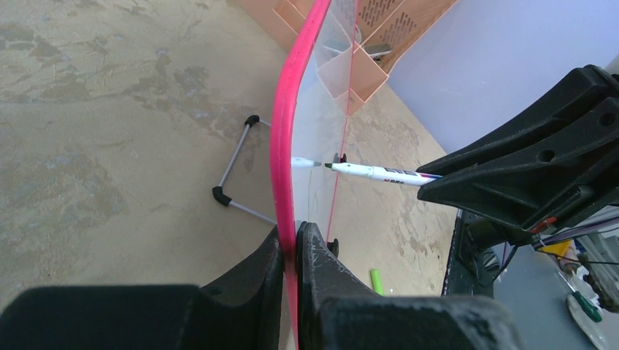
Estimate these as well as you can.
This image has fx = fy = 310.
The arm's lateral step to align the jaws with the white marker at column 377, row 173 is 5 cm to the right.
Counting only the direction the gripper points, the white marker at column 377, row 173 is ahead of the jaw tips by 7 cm.
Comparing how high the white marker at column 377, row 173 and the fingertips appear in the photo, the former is higher.
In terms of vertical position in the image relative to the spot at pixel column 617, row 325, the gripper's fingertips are further up.
